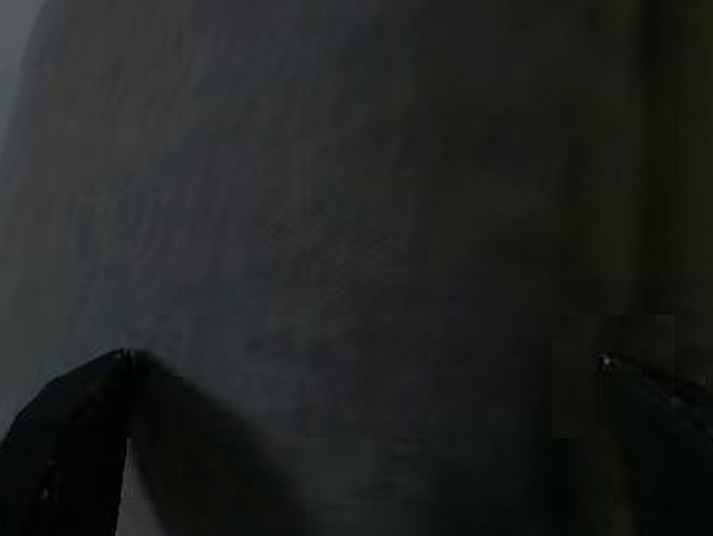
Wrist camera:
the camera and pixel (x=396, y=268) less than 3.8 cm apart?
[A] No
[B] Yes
A
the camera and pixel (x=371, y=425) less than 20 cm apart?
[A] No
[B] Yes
B
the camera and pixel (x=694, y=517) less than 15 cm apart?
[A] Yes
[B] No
A
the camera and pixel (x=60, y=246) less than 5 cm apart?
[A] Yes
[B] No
B
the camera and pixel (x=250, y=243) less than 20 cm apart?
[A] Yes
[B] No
A
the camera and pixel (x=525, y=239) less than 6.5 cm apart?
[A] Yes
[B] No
B
